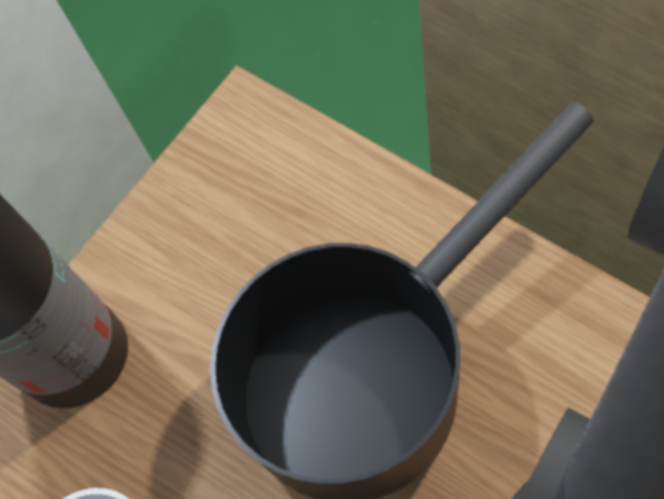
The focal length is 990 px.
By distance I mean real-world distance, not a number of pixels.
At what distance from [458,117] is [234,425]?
799 millimetres

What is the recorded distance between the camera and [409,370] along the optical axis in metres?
0.760

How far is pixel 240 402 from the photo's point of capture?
2.458ft

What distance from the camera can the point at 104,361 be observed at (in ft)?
2.490

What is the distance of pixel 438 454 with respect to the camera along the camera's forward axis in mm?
732

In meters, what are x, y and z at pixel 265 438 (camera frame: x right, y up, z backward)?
(-0.049, -0.142, -0.754)

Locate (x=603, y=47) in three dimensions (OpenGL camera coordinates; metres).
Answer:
(0.292, 0.217, -1.043)

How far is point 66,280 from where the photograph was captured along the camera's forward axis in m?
0.682

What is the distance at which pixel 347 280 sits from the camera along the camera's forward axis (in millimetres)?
764

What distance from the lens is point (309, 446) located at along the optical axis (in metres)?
0.747

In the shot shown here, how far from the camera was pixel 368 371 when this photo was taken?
2.507ft

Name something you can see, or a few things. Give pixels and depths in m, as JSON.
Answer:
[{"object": "pot", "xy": [359, 350], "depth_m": 0.772}]
